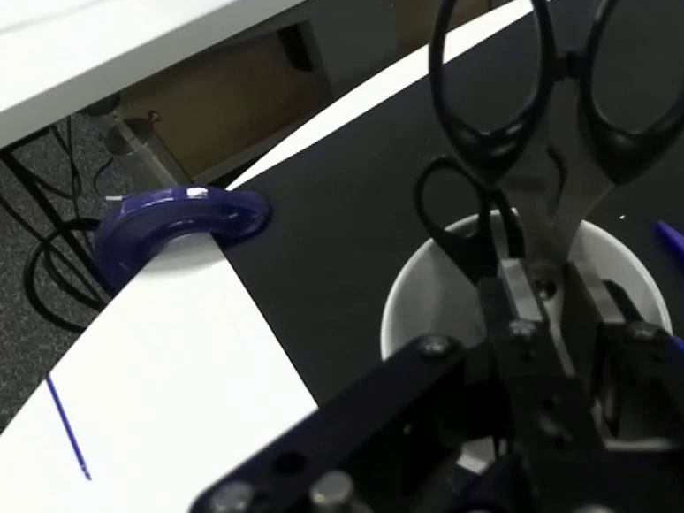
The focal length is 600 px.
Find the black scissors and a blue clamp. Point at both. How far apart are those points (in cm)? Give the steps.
Black scissors: at (601, 156), depth ~ 15.1 cm
Blue clamp: at (169, 213), depth ~ 32.5 cm
Difference across the image ~ 18.3 cm
Depth difference = 32.5 - 15.1 = 17.4 cm
Straight-line distance = sqrt(difference across the image**2 + depth difference**2) = sqrt(18.3**2 + 17.4**2) = 25.3 cm
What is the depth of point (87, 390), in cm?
30.5
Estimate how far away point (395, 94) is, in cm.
38.6
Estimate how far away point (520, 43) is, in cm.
39.7
